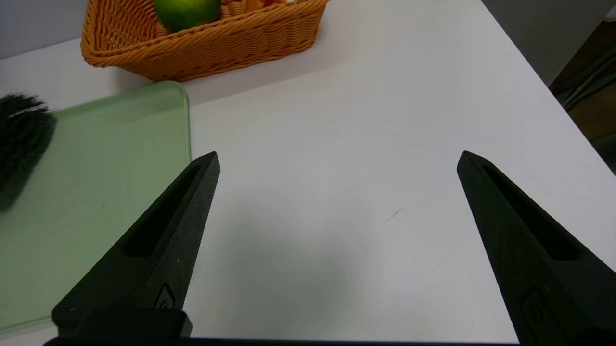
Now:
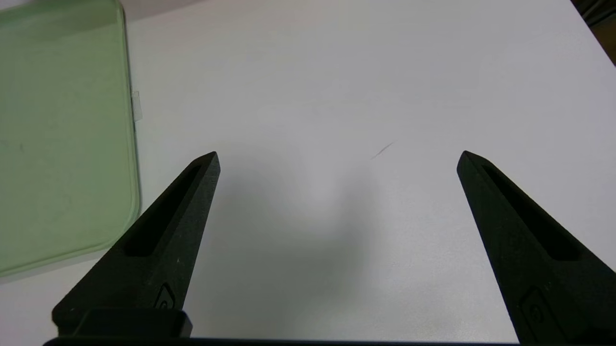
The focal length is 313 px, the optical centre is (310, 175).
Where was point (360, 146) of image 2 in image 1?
[376, 210]
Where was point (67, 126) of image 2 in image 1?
[140, 188]
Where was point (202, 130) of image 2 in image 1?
[247, 194]
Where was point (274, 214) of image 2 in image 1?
[304, 266]
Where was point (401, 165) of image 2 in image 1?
[410, 226]
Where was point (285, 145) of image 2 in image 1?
[314, 208]
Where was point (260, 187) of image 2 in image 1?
[293, 243]
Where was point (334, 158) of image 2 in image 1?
[355, 220]
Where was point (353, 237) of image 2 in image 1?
[371, 288]
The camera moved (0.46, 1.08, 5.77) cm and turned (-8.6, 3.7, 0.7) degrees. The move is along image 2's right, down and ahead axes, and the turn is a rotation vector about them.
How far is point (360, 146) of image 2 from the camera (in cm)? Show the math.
In image 1: (376, 210)
Lens distortion: small
Without the rotation = (376, 210) rotated by (8.6, -3.7, -0.7) degrees = (355, 162)
Parallax in y = 162 - 146 = 16 px
Pixels from centre = 162 - 175 = -13 px
Depth = (focal length * move down - pixels from centre * move ahead) / parallax = (313 * 1.08 - (-13) * 5.77) / 16 = (338.04 - (-75.01)) / 16 = 413.05 / 16 = 25.8 cm
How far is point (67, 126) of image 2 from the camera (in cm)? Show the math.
In image 1: (140, 188)
Lens distortion: small
Without the rotation = (140, 188) rotated by (8.6, -3.7, -0.7) degrees = (112, 143)
Parallax in x = 112 - 67 = 45 px
Pixels from centre = 112 - 310 = -198 px
Depth = (focal length * move right - pixels from centre * move ahead) / parallax = (313 * 0.46 - (-198) * 5.77) / 45 = (143.98 - (-1142.46)) / 45 = 1286.44 / 45 = 28.6 cm
